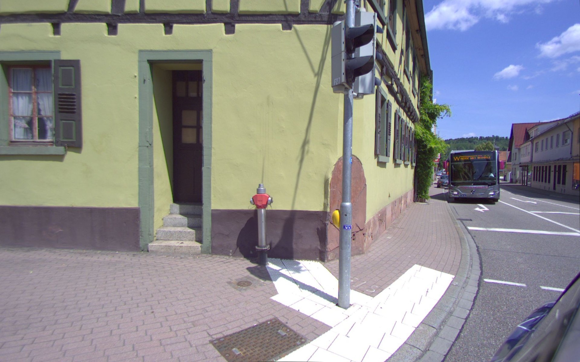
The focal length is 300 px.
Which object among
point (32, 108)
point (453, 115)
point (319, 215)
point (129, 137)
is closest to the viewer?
point (319, 215)

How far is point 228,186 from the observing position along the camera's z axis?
4978mm

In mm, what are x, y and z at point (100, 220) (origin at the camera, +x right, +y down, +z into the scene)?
(-3124, 704, 5040)

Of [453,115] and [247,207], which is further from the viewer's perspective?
[453,115]

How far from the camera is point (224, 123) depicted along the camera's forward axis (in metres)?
4.92

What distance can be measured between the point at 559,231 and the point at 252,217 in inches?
341

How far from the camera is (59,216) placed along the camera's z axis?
16.6ft

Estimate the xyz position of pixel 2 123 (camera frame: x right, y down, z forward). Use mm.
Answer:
(-4860, -890, 5145)

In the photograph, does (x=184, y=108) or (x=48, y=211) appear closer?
(x=48, y=211)

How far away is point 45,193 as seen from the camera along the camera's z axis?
5098 millimetres

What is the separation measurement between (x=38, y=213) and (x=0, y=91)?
2101mm

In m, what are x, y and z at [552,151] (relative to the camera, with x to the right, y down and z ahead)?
(31.05, -2.95, 34.98)

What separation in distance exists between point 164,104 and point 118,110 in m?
0.82

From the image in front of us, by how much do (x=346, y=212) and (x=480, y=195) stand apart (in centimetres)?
1549

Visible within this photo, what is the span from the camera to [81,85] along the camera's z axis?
4970mm

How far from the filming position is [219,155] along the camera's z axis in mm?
4953

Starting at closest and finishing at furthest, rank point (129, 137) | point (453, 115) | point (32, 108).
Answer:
point (129, 137)
point (32, 108)
point (453, 115)

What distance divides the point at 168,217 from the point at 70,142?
6.49 ft

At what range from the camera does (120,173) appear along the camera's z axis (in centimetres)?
505

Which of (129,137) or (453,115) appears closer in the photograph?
(129,137)

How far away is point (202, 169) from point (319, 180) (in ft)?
6.32

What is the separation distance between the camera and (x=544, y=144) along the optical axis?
39002 mm

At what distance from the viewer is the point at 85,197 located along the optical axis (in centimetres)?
508
